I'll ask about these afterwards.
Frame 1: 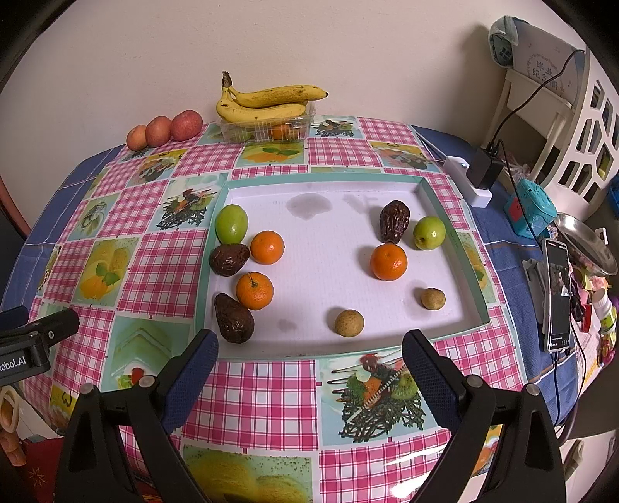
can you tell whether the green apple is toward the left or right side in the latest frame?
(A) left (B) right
B
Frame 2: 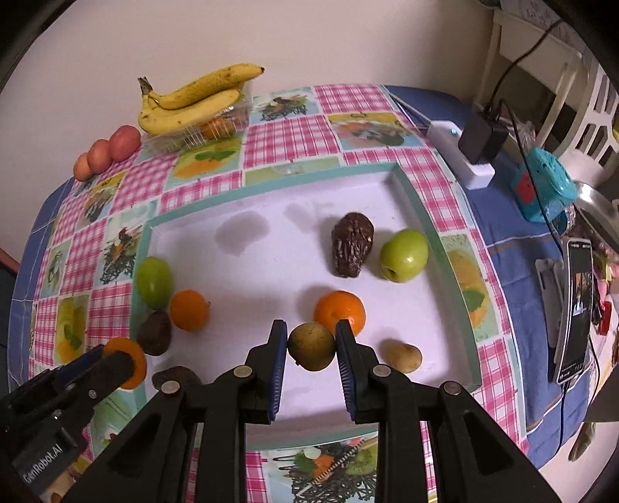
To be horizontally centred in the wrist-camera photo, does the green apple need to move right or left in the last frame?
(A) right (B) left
A
